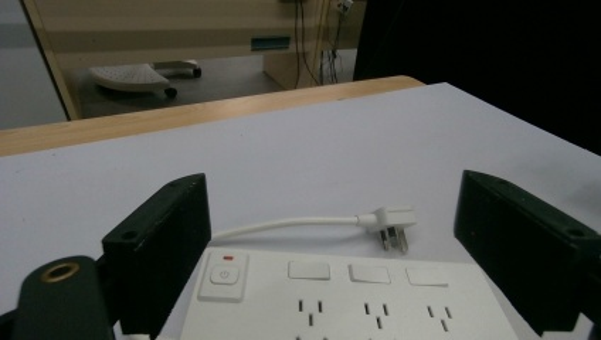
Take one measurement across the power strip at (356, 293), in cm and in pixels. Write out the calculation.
True size ≈ 21.0 cm
Opposite edges: (193, 293), (492, 293)
Size in the image = 492 − 193 = 299 px
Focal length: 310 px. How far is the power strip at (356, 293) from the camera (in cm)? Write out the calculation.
Depth = focal length × true size / size in the image = 310 × 21.0 / 299 = 21.8 cm
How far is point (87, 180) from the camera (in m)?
0.301
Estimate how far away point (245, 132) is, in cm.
40.3
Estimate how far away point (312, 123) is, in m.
0.439
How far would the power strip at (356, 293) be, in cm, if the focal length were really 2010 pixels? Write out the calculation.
Depth = focal length × true size / size in the image = 2010 × 21.0 / 299 = 141.2 cm
